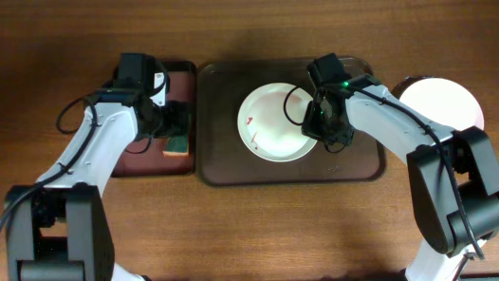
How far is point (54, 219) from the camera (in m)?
0.485
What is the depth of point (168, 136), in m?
0.805
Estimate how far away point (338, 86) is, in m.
0.685
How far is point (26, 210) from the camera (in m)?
0.440
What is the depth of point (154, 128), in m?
0.759
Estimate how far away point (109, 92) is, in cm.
63.4
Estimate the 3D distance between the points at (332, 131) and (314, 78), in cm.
10.8
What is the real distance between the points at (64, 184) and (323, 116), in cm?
47.4
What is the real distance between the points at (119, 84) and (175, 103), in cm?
13.6
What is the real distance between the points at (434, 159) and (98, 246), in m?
0.373
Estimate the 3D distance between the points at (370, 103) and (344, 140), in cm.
23.2
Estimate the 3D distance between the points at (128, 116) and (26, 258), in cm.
21.7
